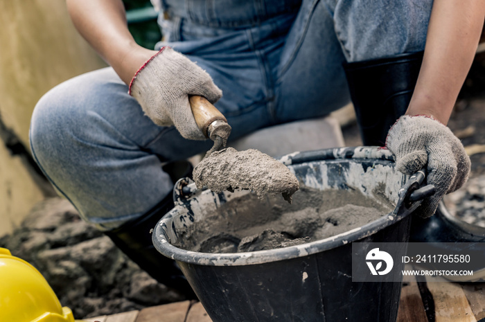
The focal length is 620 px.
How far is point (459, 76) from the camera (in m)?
0.908
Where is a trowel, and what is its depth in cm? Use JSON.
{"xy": [235, 161], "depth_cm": 86.9}
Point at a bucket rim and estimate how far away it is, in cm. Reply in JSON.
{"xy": [307, 246], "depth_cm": 73.1}
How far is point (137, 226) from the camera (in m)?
1.093
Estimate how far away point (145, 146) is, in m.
1.127
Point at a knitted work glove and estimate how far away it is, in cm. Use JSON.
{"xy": [430, 153], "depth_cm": 83.1}
